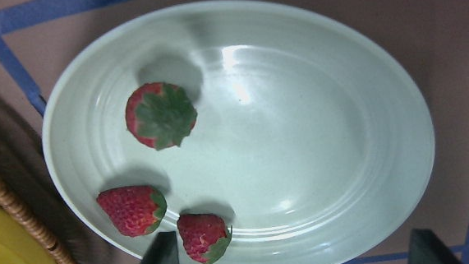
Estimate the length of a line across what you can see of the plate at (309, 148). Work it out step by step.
Actual span: about 18.5 cm
Edges: (43, 128), (432, 152)
Apparent span = sqrt((432 - 43)^2 + (152 - 128)^2) = 390 px
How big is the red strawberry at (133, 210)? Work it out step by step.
Actual span: about 3.2 cm
Edges: (109, 215), (166, 204)
Apparent span = sqrt((166 - 109)^2 + (215 - 204)^2) = 58 px
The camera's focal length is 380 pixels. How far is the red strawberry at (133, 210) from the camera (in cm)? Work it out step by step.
Distance = focal length * actual span / apparent span = 380 * 3.2 / 58 = 21.0 cm
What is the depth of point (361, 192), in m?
0.23
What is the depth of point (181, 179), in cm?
23.1
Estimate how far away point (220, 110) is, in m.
0.20
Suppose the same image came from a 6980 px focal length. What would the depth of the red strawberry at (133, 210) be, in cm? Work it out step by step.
Distance = focal length * actual span / apparent span = 6980 * 3.2 / 58 = 385.1 cm
